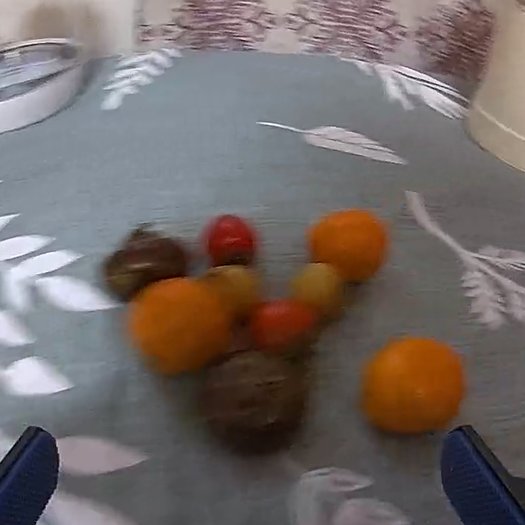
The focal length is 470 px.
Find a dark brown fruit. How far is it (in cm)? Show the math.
Location: (149, 258)
Edges: (104, 277), (179, 243)
Span in the image = sqrt((179 - 104)**2 + (277 - 243)**2) = 82 px
Real span ~ 3.5 cm
Depth = focal length * real span / span in the image = 470 * 3.5 / 82 = 20.1 cm
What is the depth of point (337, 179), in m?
0.294
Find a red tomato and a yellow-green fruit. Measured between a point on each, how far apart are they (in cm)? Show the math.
Red tomato: pixel (230, 241), depth ~ 22.3 cm
Yellow-green fruit: pixel (316, 286), depth ~ 20.5 cm
Offset in the image plane ~ 4.3 cm
Depth offset = 22.3 - 20.5 = 1.8 cm
Straight-line distance = sqrt(offset in the image plane**2 + depth offset**2) = sqrt(4.3**2 + 1.8**2) = 4.7 cm
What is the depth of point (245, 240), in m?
0.225
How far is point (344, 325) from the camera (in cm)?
21.3
